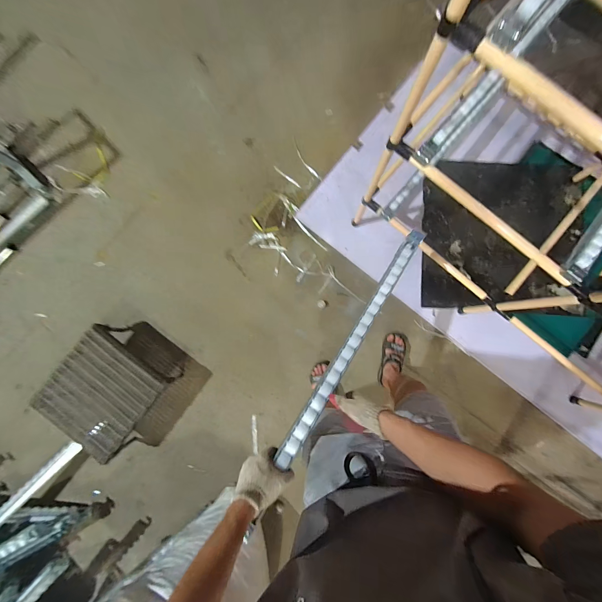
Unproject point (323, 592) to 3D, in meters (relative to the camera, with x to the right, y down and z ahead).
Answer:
(0.022, 0.279, 0.261)

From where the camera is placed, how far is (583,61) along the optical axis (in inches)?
60.94

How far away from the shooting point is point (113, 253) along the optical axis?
150.6 cm

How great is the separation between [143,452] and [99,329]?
65.1 cm

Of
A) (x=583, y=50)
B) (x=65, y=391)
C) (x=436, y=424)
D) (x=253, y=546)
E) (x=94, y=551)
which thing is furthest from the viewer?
(x=583, y=50)

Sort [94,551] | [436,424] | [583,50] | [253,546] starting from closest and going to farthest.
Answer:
1. [436,424]
2. [253,546]
3. [94,551]
4. [583,50]

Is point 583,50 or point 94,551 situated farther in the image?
point 583,50

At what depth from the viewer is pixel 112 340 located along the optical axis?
4.074ft

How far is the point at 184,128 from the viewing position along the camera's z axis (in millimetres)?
1516

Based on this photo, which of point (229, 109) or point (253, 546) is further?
point (229, 109)

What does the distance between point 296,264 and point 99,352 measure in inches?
37.60

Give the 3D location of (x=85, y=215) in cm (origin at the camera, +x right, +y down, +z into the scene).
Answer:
(-111.7, -44.0, 147.1)

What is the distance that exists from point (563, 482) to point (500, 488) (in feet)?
4.90

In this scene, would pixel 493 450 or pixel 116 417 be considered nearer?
pixel 116 417

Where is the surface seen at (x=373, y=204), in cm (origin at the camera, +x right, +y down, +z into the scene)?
(29.2, -39.0, 112.6)

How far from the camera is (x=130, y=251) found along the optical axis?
4.738 feet

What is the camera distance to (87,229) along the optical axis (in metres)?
1.48

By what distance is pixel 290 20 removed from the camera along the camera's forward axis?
1539mm

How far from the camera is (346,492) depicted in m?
0.44

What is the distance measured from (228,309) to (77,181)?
95.1cm

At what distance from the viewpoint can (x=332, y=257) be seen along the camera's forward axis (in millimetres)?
1387

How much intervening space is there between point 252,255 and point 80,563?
1667mm

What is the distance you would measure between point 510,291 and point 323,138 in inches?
44.64
